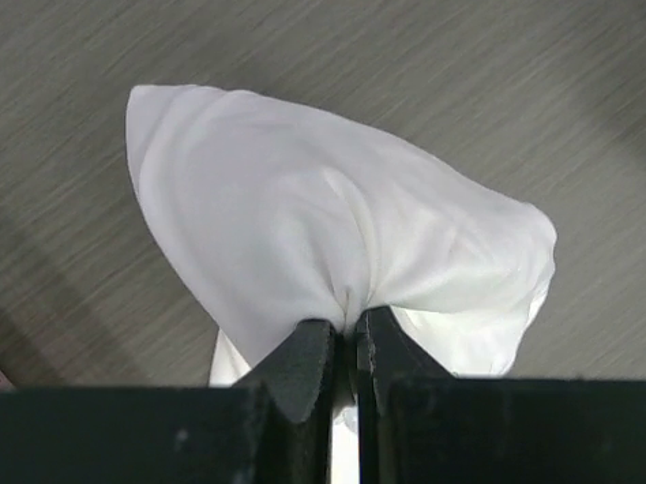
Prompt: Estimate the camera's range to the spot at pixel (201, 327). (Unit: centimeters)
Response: 40.1 cm

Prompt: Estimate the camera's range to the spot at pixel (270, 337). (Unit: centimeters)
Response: 13.5 cm

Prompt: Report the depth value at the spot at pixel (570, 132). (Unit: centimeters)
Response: 38.6 cm

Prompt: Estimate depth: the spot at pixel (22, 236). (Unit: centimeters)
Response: 39.3 cm

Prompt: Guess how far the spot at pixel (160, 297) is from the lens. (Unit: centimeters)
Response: 39.8 cm

